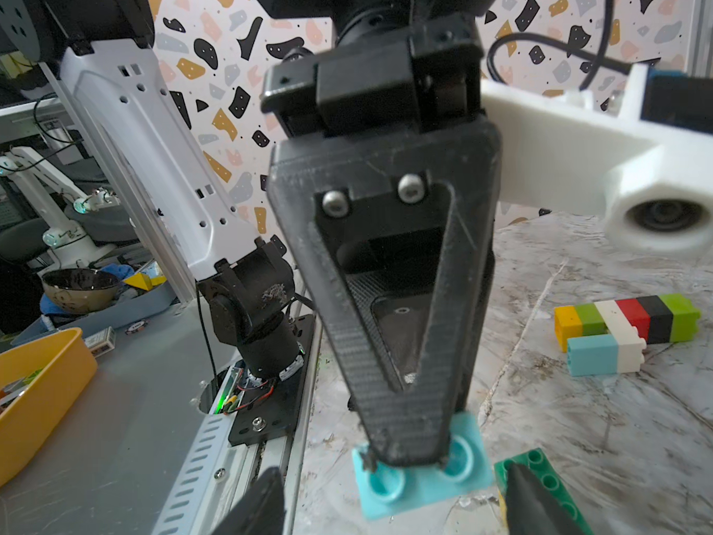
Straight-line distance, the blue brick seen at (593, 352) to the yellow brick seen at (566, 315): 1.9 inches.
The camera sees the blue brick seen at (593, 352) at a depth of 12.3 inches.
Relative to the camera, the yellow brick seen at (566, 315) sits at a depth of 13.9 inches.
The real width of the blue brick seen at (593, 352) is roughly 1.7 inches.
